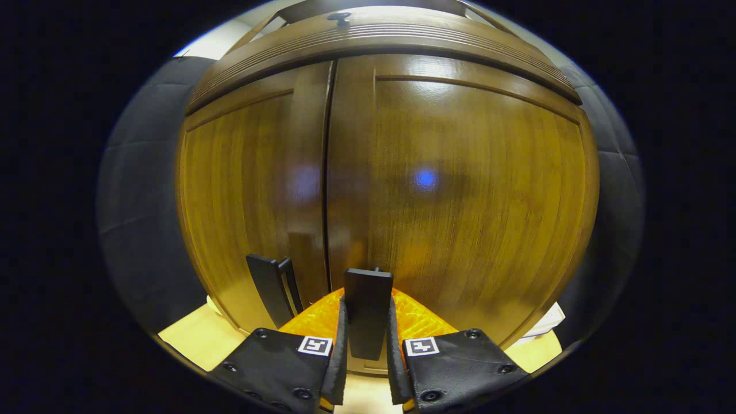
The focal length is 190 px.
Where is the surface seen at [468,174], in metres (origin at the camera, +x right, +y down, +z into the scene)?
(0.066, -0.028, 0.107)

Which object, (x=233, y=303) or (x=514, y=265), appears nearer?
(x=514, y=265)

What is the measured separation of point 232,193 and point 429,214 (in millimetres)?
181

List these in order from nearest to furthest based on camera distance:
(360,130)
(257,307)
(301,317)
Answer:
(301,317), (360,130), (257,307)

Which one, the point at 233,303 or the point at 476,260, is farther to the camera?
the point at 233,303

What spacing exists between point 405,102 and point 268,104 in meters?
0.117

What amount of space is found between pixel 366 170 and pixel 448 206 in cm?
6.1

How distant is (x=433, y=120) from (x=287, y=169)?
0.373 ft

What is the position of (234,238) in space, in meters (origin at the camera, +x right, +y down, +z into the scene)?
(-0.147, 0.034, 0.159)

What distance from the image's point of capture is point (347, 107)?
110mm

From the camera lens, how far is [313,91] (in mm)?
110

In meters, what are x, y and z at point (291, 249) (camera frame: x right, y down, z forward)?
(-0.067, 0.037, 0.146)

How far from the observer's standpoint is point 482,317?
5.13 inches

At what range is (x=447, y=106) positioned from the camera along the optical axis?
0.098 metres

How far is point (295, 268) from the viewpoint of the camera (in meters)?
0.150

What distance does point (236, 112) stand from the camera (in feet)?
0.410

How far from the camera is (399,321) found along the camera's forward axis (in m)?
0.085

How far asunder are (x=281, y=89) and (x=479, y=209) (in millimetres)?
193

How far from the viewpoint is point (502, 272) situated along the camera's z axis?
117 millimetres

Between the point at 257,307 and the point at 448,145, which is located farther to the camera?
the point at 257,307

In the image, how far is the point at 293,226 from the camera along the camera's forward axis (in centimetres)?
14.0

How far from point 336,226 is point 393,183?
2.11 inches

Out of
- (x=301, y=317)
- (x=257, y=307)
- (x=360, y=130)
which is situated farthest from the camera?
(x=257, y=307)
